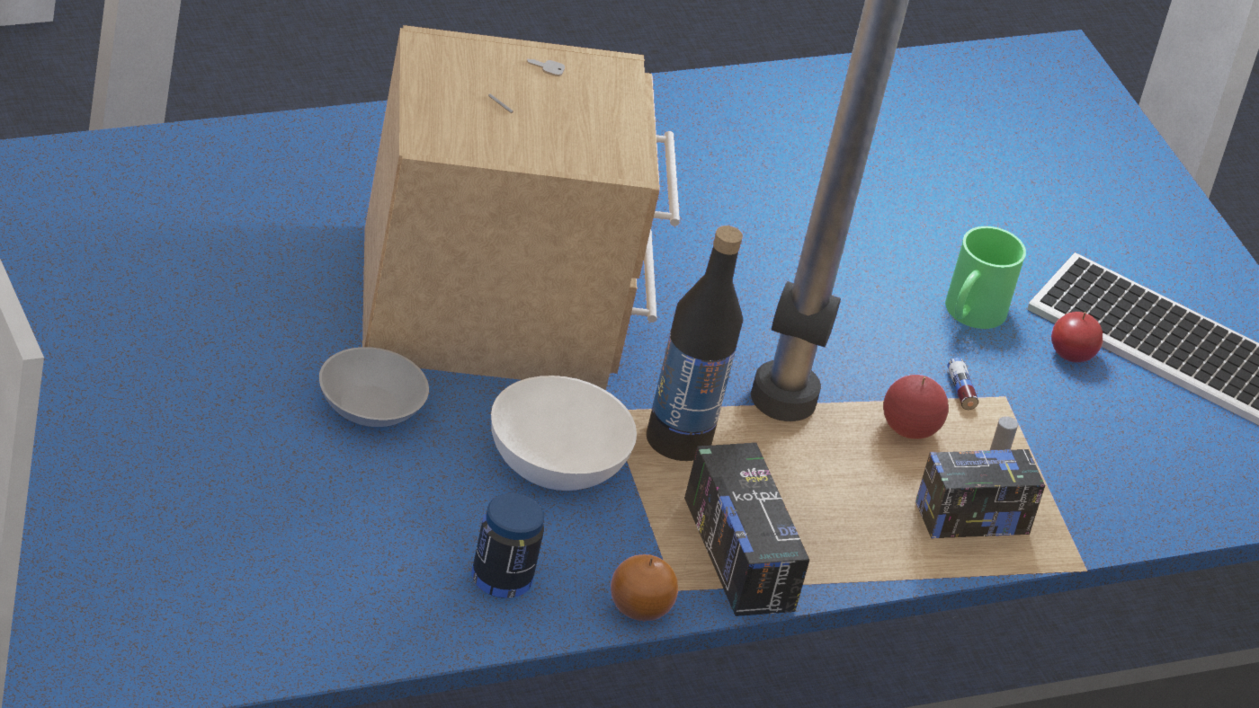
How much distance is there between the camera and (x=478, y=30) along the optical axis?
6910mm

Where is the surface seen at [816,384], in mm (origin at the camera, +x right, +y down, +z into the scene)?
(215, 36, 4998)

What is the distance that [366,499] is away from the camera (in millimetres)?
4765

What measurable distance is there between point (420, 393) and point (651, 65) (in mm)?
2121

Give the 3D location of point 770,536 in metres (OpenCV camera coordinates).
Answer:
(0.153, 0.199, 4.714)

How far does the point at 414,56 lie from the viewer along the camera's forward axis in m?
4.905

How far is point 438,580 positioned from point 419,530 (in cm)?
8.0

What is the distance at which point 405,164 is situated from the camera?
4.762m

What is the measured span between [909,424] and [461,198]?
0.592 meters

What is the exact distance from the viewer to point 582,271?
4868 millimetres

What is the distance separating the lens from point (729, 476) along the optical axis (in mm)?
4778

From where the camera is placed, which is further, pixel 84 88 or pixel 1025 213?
pixel 84 88

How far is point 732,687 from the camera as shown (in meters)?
5.853

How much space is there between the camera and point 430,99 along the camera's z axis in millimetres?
4849

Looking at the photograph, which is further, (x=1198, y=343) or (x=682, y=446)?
(x=1198, y=343)

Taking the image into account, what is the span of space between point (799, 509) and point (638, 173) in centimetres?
42.3

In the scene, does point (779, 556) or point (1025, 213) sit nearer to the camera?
point (779, 556)
